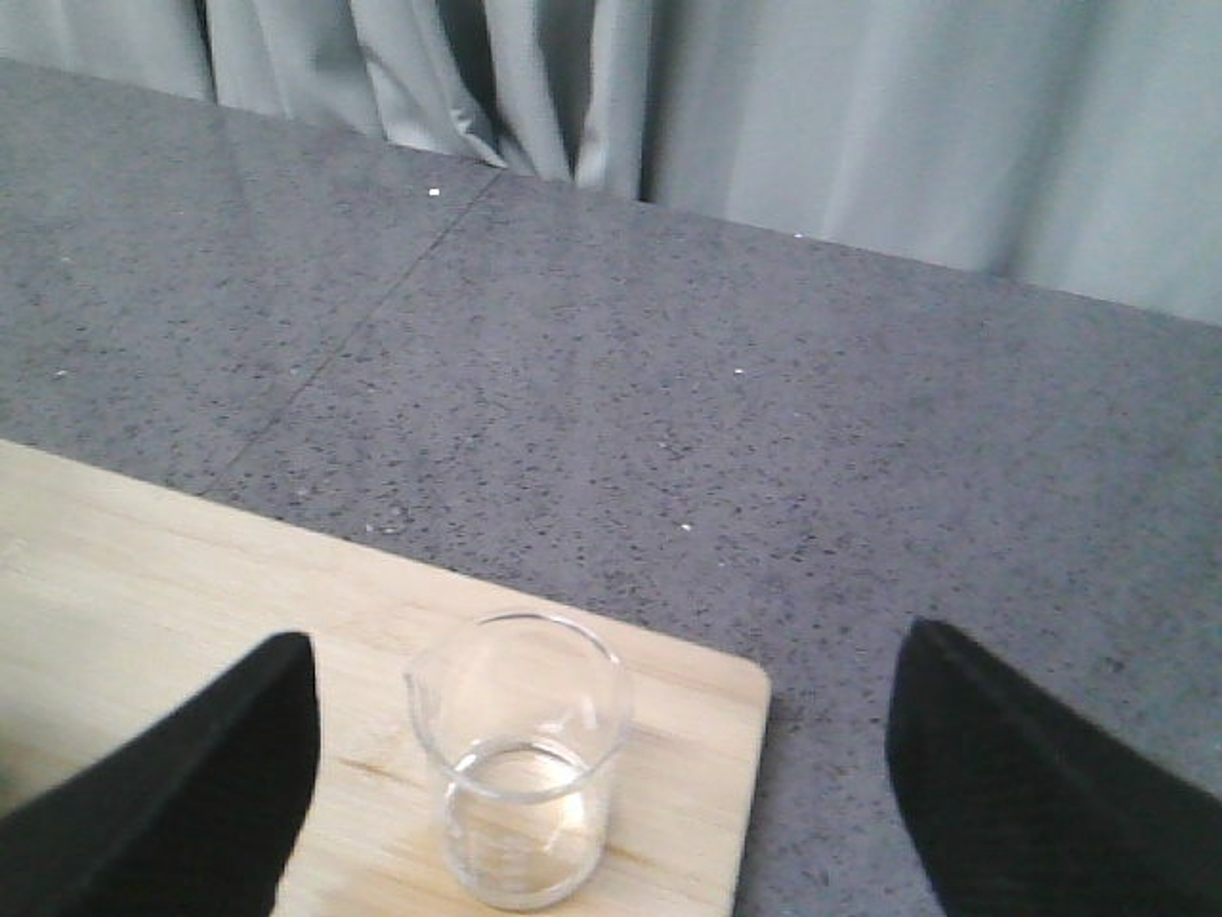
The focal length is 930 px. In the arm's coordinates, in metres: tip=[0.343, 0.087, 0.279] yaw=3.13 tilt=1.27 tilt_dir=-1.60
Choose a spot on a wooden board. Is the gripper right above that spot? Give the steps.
Wooden board: pixel (138, 587)
Going straight down, the gripper lands: below the image
Error right in the image ≈ -0.144 m
Error up in the image ≈ 0.134 m
Image right, in the arm's axes = (cos(yaw), sin(yaw)) = (cos(3.13), sin(3.13)) = (-1.000, 0.012)
Image up, in the arm's axes = (-sin(yaw), cos(yaw)) = (-0.012, -1.000)
Move = error right × image right + error up × image up = -0.144 × (-1.000, 0.012) + 0.134 × (-0.012, -1.000) = (0.142, -0.136) m
New position = tip + move = (0.343, 0.087) + (0.142, -0.136) = (0.485, -0.049) m
Length of the move = √(0.142² + (-0.136)²) = 0.197 m
Lined up (within 0.02 m)? 0.197 ≥ 0.02, so no
